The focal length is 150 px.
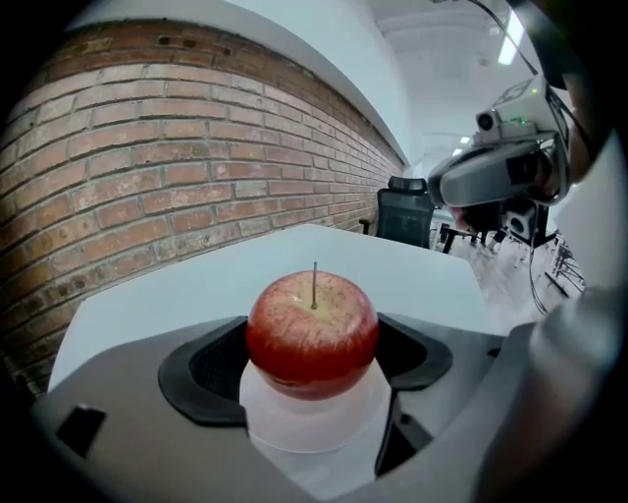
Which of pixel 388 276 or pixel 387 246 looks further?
pixel 387 246

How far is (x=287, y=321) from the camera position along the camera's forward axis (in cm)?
7.5

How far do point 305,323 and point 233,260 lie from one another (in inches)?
12.26

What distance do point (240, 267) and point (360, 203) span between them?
100.0 centimetres

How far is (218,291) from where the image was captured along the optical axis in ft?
0.737

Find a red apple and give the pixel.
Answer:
[311, 333]

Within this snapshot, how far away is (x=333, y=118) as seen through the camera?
60.4cm

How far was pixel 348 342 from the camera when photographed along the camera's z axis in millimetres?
72

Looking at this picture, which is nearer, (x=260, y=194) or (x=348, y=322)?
(x=348, y=322)

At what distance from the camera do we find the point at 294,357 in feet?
0.223

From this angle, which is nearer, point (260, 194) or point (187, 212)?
point (187, 212)

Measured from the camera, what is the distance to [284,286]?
0.307 feet

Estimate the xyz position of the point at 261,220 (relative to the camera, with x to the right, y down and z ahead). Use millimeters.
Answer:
(-170, -97, 472)

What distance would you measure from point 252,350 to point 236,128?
508 millimetres

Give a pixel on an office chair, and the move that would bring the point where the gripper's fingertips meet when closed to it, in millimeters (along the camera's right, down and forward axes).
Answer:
[406, 210], offset (786, -384, 997)

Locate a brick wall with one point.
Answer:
(147,148)

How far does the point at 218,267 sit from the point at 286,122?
0.528 metres

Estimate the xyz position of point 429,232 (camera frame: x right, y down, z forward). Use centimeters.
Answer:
(94.5, -14.2, 101.5)

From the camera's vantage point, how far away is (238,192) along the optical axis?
0.390 metres

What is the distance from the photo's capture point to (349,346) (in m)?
0.072
